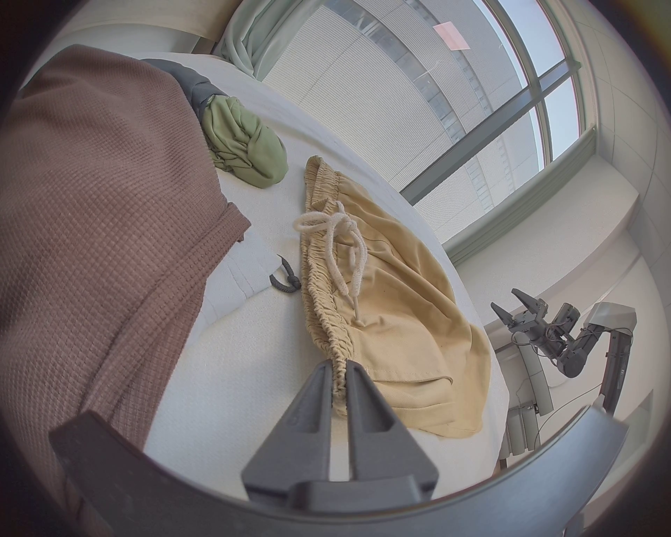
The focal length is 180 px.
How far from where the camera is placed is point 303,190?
22.0 cm

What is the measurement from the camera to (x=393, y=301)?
0.583ft

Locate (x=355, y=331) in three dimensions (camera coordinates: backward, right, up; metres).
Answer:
(-0.120, 0.014, -0.043)

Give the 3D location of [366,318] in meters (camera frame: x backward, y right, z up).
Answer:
(-0.137, 0.025, -0.039)

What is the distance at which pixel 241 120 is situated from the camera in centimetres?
13.9

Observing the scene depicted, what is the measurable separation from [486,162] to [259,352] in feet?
6.268

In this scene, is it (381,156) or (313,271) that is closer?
(313,271)

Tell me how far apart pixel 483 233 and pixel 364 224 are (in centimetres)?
199.7

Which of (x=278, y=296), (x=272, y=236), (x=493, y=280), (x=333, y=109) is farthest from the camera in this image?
(x=493, y=280)

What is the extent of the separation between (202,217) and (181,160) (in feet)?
0.150

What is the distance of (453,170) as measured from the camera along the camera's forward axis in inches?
44.28

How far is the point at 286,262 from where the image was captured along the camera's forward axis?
135 millimetres

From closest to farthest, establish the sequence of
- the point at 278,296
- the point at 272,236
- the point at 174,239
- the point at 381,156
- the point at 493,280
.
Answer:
1. the point at 174,239
2. the point at 278,296
3. the point at 272,236
4. the point at 381,156
5. the point at 493,280

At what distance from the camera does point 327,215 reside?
5.69 inches

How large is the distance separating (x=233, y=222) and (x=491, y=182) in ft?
6.687

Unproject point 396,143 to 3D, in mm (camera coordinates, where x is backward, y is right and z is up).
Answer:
(-1083, 434, 885)

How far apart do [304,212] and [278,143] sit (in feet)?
0.275

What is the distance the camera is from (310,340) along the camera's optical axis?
0.384ft

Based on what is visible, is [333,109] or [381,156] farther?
[381,156]

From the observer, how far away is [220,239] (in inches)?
3.26

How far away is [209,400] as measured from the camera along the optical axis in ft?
0.198

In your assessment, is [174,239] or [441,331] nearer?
[174,239]

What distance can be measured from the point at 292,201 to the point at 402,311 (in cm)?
17.0
